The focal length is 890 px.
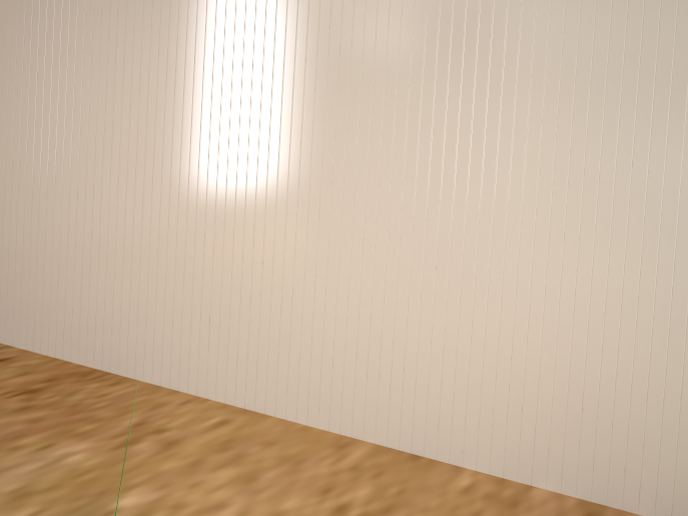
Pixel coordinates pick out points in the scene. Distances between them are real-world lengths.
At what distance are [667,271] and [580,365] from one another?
44 cm

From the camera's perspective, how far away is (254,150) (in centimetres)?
362

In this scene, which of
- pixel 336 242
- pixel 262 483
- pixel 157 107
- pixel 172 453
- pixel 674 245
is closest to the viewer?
pixel 674 245

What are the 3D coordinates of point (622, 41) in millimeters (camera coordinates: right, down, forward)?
(914, -709, 2878)

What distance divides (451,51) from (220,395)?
175cm

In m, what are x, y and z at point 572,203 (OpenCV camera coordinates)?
(0.77, -0.18, 3.02)

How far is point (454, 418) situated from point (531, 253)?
0.68 meters

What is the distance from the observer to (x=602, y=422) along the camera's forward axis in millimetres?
3068

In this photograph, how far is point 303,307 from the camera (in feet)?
11.8

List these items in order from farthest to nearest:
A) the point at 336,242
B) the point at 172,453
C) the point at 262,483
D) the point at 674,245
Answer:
the point at 336,242 > the point at 172,453 > the point at 262,483 > the point at 674,245

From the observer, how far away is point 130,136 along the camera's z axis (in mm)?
3941

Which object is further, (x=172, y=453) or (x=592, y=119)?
(x=172, y=453)

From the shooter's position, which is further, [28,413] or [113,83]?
[113,83]

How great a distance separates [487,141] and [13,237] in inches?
98.6

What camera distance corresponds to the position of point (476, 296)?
3.23m

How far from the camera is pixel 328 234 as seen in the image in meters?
3.50

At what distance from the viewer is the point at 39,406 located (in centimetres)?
364

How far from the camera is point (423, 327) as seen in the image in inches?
132

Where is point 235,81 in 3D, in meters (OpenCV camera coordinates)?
(-0.45, -0.73, 3.63)

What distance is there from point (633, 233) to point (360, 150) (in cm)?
104

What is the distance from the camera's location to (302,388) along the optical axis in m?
3.63

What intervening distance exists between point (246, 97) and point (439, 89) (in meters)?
0.86

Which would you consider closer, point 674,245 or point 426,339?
point 674,245
